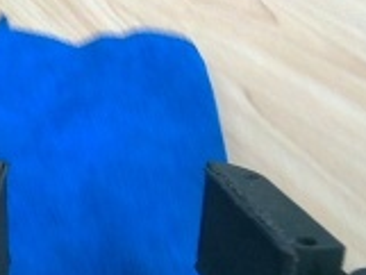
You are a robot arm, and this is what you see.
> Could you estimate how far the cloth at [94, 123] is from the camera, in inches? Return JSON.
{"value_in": 8.1}
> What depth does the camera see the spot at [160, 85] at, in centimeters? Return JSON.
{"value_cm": 22.2}
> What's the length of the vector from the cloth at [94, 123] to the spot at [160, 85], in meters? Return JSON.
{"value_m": 0.036}
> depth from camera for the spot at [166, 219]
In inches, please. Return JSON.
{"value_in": 7.3}
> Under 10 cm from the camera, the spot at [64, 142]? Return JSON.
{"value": false}
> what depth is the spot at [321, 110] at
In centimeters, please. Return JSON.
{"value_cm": 23.6}
